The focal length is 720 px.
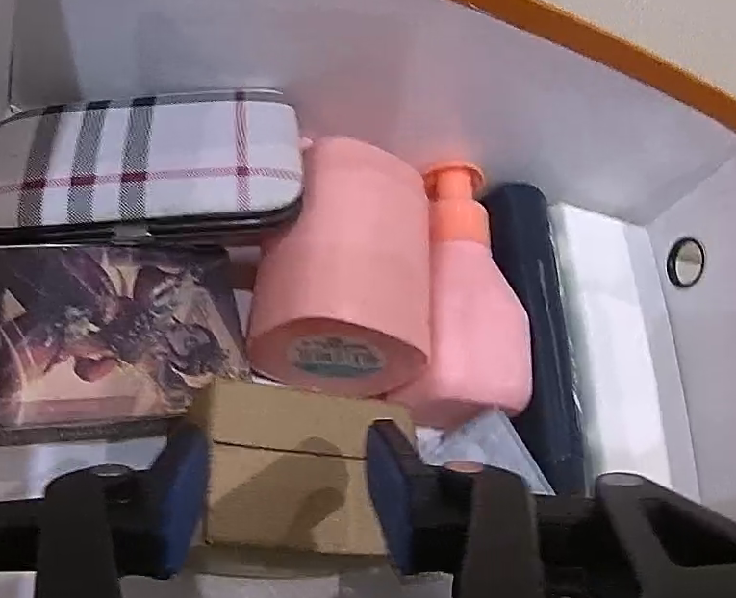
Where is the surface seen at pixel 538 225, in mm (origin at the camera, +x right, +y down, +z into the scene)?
(66, -28, 269)

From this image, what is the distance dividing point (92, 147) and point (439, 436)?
0.143 m

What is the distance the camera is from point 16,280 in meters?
0.178

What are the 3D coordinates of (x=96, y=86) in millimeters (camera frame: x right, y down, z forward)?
(-90, -71, 218)

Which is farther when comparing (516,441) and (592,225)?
(592,225)

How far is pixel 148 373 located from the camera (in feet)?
0.611

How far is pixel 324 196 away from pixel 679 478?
181 mm

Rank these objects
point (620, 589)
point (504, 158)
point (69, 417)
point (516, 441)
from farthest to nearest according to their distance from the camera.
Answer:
point (504, 158) → point (516, 441) → point (69, 417) → point (620, 589)

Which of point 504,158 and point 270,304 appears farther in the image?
point 504,158

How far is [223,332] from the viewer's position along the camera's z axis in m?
0.203

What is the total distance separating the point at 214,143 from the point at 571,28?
0.395 feet

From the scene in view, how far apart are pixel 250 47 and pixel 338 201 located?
0.187ft

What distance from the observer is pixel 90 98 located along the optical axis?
0.222 m

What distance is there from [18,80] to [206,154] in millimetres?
77

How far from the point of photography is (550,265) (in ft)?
0.862

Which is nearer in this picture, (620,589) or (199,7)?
(620,589)

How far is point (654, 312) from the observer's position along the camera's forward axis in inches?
11.52

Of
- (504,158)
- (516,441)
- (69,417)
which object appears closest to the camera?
(69,417)

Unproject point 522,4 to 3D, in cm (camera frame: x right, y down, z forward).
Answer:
(5.0, -9.1, 20.6)

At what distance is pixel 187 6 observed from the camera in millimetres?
195

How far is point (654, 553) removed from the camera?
7.7 centimetres

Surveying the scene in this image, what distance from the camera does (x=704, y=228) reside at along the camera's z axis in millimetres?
283

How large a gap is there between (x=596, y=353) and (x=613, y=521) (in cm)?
18.8
